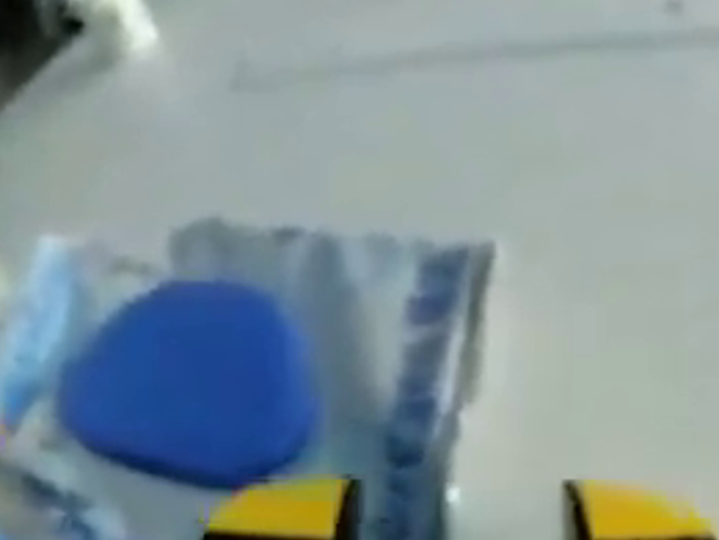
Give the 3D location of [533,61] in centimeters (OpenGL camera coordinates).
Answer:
(8.2, 10.0, -26.0)

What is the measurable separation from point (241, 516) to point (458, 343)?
7.8 centimetres

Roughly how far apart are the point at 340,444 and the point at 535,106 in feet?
0.540

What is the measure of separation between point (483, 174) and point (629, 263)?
7.1cm

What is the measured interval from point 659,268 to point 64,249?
0.244m

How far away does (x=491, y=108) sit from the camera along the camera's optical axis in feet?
0.804

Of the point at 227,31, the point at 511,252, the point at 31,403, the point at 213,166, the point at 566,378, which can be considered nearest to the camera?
the point at 566,378

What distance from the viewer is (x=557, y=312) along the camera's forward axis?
166 mm

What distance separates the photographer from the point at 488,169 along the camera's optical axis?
8.63 inches

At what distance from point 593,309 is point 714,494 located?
0.066 meters

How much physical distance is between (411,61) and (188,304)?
0.583 ft

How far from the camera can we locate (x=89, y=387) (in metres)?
0.201

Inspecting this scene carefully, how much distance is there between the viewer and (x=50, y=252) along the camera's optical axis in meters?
0.244

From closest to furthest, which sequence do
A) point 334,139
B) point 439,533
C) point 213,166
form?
point 439,533
point 334,139
point 213,166

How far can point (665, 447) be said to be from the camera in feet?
0.418

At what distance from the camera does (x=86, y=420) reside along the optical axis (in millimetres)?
191

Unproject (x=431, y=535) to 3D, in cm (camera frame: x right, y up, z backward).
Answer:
(1.4, -5.8, -11.8)

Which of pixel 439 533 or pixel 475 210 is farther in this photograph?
pixel 475 210

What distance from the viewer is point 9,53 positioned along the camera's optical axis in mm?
3650

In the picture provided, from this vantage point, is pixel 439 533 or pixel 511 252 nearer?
pixel 439 533

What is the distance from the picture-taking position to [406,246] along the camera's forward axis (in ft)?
0.603

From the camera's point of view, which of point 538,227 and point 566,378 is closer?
point 566,378

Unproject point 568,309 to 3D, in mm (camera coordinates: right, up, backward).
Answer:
(62, -12, -165)
